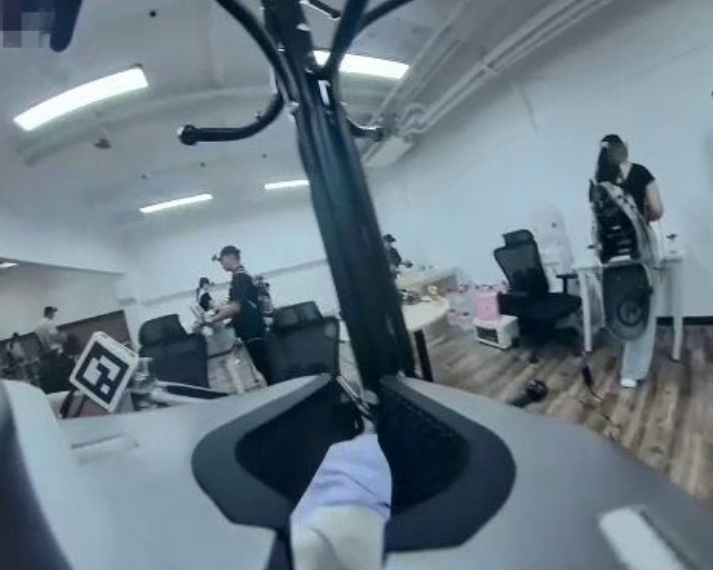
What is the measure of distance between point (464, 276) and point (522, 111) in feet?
7.322

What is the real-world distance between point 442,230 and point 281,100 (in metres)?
3.533

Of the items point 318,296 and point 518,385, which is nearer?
point 518,385

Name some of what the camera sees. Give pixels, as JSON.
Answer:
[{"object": "cloth", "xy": [342, 499]}]

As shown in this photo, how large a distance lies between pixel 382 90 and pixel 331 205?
3.371 meters

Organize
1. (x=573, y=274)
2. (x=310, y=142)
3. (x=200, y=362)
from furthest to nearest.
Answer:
(x=573, y=274) > (x=200, y=362) > (x=310, y=142)

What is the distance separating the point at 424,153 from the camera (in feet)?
10.481

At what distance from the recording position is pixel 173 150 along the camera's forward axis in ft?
8.208

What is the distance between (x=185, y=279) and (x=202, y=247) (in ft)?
2.410

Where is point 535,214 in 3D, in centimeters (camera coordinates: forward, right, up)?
(201.6, 188.2, 70.5)

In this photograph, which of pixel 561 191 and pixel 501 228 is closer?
pixel 561 191

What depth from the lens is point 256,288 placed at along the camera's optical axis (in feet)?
7.013

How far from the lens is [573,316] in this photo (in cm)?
172.8

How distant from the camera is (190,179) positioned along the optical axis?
3.331 m

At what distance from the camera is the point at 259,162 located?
3.581 m

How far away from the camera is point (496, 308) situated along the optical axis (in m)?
2.125

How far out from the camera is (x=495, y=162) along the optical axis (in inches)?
88.04

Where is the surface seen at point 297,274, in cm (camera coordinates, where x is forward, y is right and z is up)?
(498.9, -127.2, 20.9)
